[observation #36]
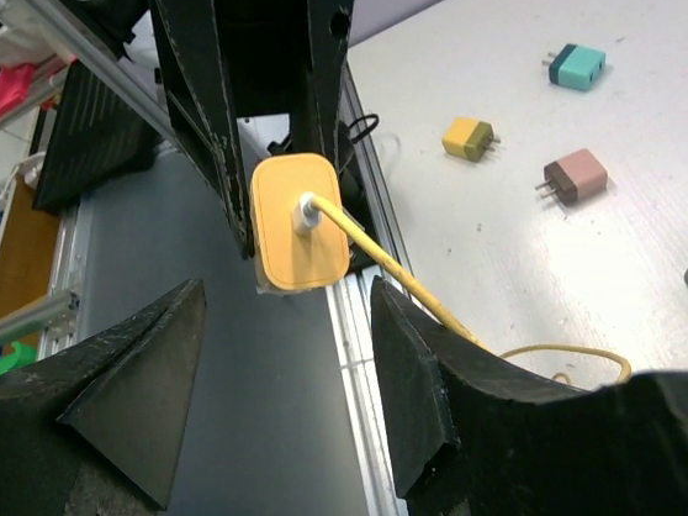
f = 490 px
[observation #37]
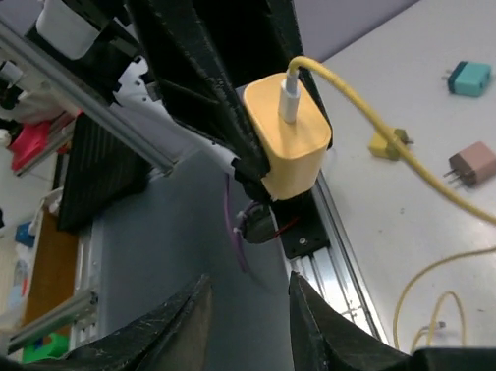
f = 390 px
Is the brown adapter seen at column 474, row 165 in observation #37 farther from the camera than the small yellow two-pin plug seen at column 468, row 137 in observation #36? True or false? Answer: false
